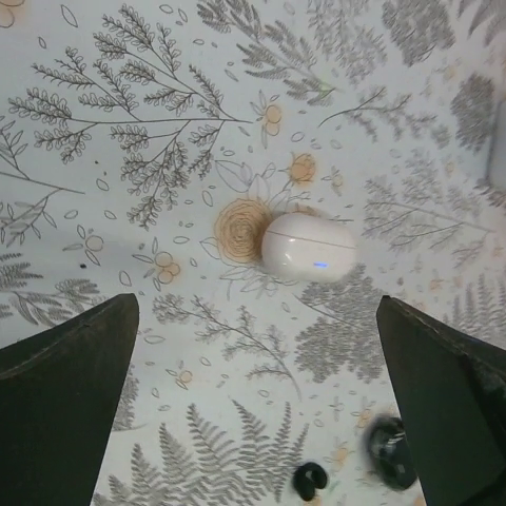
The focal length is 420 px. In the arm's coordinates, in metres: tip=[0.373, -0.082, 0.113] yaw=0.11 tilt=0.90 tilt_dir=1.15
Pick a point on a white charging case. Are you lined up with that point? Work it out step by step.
White charging case: pixel (306, 248)
Going straight down, the gripper lands at: (168, 269)
Gap right in the picture ≈ 0.075 m
Gap up in the picture ≈ 0.010 m
Picture right, in the arm's axes = (cos(yaw), sin(yaw)) = (cos(0.11), sin(0.11)) = (0.994, 0.110)
Picture up, in the arm's axes = (-sin(yaw), cos(yaw)) = (-0.110, 0.994)
Move = gap right × picture right + gap up × picture up = 0.075 × (0.994, 0.110) + 0.010 × (-0.110, 0.994) = (0.073, 0.018) m
Goal = tip + move = (0.373, -0.082) + (0.073, 0.018) = (0.446, -0.064) m
Distance to move = √(0.073² + 0.018²) = 0.075 m
Lined up (within 0.02 m)? 0.075 ≥ 0.02, so no
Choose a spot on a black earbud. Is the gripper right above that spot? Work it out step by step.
Black earbud: pixel (310, 477)
Going straight down, the gripper lands at: (168, 269)
Gap right in the picture ≈ 0.104 m
Gap up in the picture ≈ -0.164 m
Picture right, in the arm's axes = (cos(yaw), sin(yaw)) = (cos(0.11), sin(0.11)) = (0.994, 0.110)
Picture up, in the arm's axes = (-sin(yaw), cos(yaw)) = (-0.110, 0.994)
Move = gap right × picture right + gap up × picture up = 0.104 × (0.994, 0.110) + (-0.164) × (-0.110, 0.994) = (0.121, -0.152) m
Goal = tip + move = (0.373, -0.082) + (0.121, -0.152) = (0.494, -0.234) m
Distance to move = √(0.121² + (-0.152)²) = 0.194 m
Lined up (within 0.02 m)? 0.194 ≥ 0.02, so no
